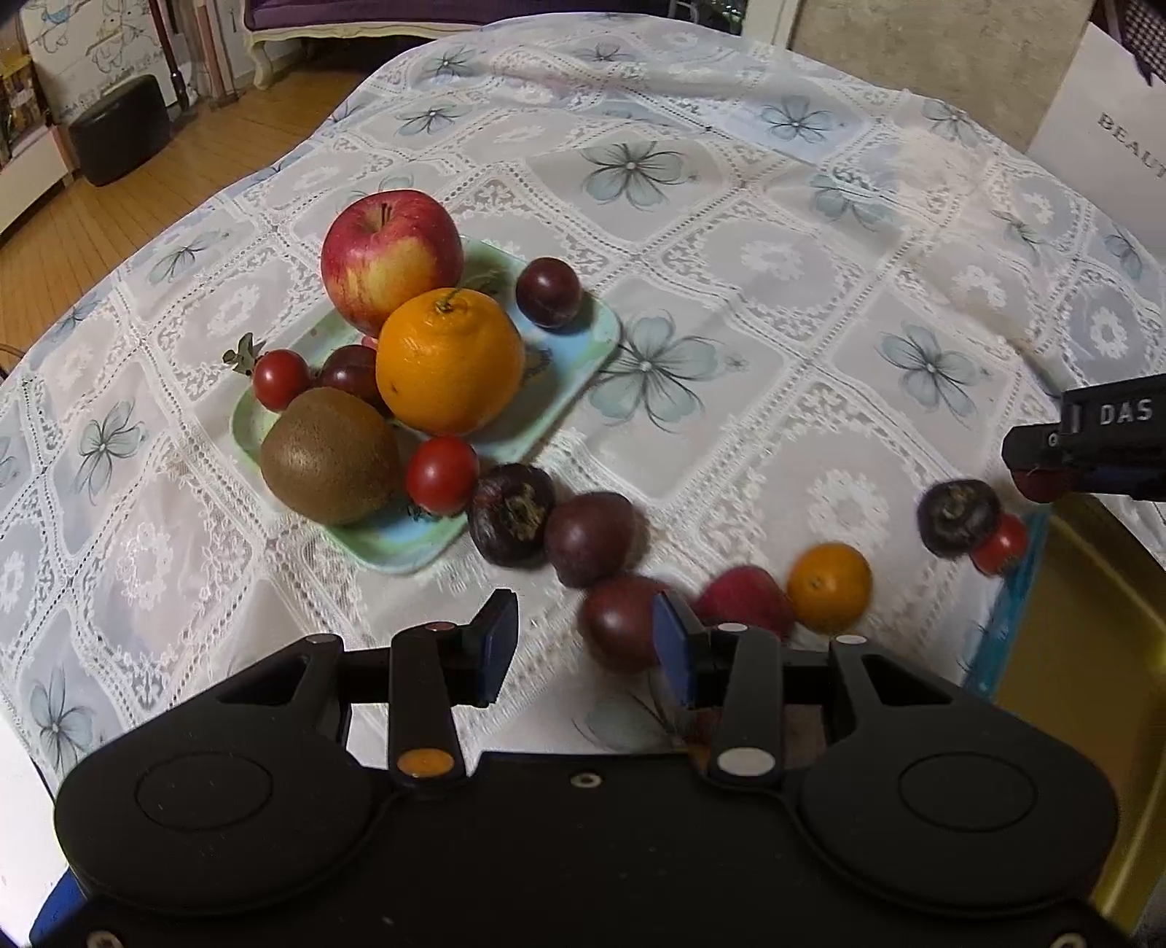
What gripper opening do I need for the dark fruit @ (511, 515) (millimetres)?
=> 32 millimetres wide.
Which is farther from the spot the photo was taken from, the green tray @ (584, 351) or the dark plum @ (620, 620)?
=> The farther one is the green tray.
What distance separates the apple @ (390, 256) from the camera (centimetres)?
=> 22.7 centimetres.
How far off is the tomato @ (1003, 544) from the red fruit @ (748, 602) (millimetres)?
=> About 143 millimetres.
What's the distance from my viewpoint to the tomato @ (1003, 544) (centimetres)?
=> I'd say 20.7 centimetres.
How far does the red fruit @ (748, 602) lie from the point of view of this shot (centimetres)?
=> Around 19.3 centimetres.
